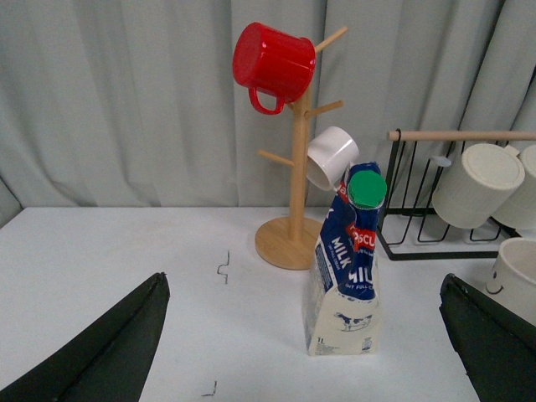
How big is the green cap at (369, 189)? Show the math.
True size ≈ 3.0 cm
Edge pixels: (347, 189), (386, 189)
Apparent size = 386 - 347 = 39 px
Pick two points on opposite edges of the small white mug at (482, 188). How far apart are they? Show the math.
True size ≈ 7.8 cm
Edge pixels: (454, 161), (500, 205)
Apparent size = sqrt((500 - 454)^2 + (205 - 161)^2) = 64 px
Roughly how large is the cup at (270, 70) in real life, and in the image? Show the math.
True size ≈ 8.4 cm
Edge pixels: (257, 110), (283, 32)
Apparent size = sqrt((283 - 257)^2 + (110 - 32)^2) = 82 px
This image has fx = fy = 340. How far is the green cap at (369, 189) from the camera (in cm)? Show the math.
Depth = focal length * true size / apparent size = 340 * 3.0 / 39 = 26.2 cm
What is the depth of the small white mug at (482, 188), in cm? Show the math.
Depth = focal length * true size / apparent size = 340 * 7.8 / 64 = 41.4 cm
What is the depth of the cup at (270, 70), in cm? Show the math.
Depth = focal length * true size / apparent size = 340 * 8.4 / 82 = 34.8 cm
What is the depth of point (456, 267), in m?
0.488
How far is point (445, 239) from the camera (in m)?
0.533
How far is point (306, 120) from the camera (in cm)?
42.0
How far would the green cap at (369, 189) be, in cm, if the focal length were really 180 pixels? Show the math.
Depth = focal length * true size / apparent size = 180 * 3.0 / 39 = 13.8 cm
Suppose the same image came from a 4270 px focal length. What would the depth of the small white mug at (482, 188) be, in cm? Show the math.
Depth = focal length * true size / apparent size = 4270 * 7.8 / 64 = 520.4 cm
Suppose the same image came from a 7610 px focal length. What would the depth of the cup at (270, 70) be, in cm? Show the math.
Depth = focal length * true size / apparent size = 7610 * 8.4 / 82 = 779.6 cm
